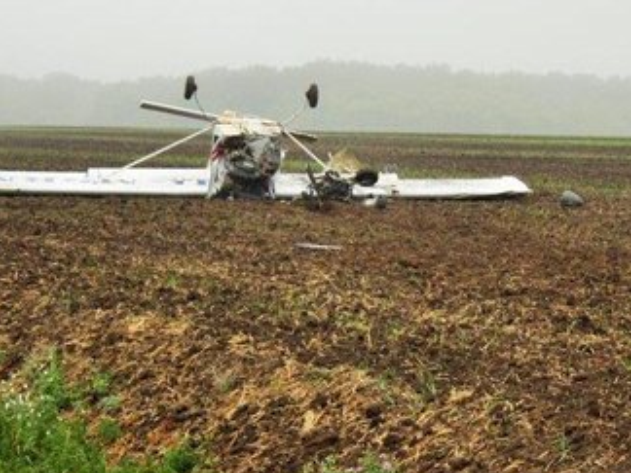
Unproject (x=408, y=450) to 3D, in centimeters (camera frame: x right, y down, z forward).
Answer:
(76, 176, 907)

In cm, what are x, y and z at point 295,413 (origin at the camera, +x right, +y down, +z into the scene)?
(-18, 163, 1022)

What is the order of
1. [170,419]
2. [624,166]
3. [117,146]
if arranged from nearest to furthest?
[170,419] < [624,166] < [117,146]

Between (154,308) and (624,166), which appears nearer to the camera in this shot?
(154,308)

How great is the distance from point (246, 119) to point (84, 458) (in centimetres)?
1594

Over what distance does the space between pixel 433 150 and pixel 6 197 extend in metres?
32.6

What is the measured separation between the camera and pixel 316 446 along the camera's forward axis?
9.53 meters

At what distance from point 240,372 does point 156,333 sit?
1946 mm

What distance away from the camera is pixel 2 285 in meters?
15.9

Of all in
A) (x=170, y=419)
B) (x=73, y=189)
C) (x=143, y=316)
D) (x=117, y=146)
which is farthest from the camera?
(x=117, y=146)

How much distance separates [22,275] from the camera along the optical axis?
16.4 m

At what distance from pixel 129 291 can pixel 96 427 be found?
4.14 meters

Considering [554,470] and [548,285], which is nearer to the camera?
[554,470]

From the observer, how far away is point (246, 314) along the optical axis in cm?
1352

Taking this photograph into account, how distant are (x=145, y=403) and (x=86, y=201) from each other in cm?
1548

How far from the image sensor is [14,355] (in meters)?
13.2

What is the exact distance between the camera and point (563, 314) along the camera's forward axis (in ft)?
43.3

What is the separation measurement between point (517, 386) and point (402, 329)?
2443 millimetres

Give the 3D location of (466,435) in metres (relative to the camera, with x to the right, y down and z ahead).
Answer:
(1.26, 1.65, 9.14)

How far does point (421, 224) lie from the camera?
73.7 ft

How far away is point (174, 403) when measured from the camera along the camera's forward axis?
1097 cm

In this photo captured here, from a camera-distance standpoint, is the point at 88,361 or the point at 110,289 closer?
the point at 88,361

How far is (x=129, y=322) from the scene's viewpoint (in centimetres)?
1338
